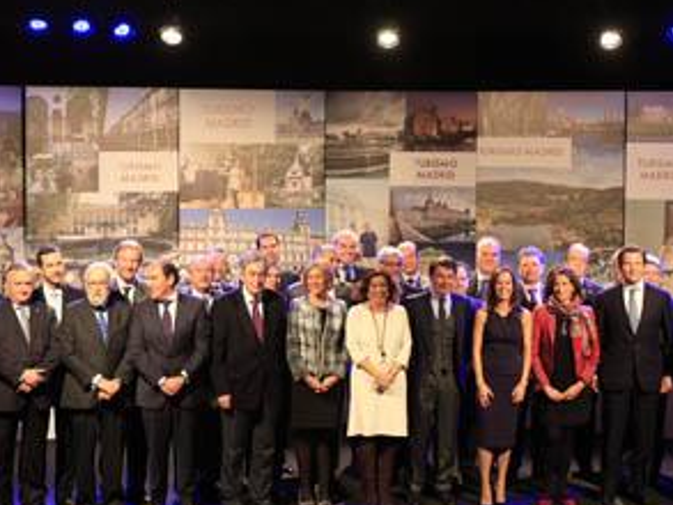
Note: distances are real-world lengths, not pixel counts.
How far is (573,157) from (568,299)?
10.3 ft

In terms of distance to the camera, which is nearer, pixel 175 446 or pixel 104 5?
pixel 175 446

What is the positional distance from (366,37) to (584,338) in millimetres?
3914

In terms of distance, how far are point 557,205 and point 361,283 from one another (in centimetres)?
348

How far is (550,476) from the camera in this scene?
8.66 metres

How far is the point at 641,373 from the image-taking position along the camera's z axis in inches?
340

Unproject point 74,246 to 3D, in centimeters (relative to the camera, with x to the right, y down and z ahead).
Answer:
(-222, -5, 1105)

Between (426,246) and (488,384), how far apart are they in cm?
311

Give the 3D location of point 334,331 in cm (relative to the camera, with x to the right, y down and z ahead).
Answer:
(-2, 50, 831)

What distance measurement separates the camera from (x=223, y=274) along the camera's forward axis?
9671mm

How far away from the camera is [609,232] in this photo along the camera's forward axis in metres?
11.5

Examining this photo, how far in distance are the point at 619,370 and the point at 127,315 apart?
323 centimetres

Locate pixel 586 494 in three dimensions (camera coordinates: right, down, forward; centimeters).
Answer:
(172, 167, 901)

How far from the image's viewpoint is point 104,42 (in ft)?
36.3

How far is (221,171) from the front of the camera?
37.1ft

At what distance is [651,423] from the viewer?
28.6ft

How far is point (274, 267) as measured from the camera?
30.7 feet

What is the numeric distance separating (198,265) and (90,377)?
3.46 feet

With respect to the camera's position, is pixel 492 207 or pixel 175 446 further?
pixel 492 207

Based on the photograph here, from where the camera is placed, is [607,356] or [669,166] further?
[669,166]

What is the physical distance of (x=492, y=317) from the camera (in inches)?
337
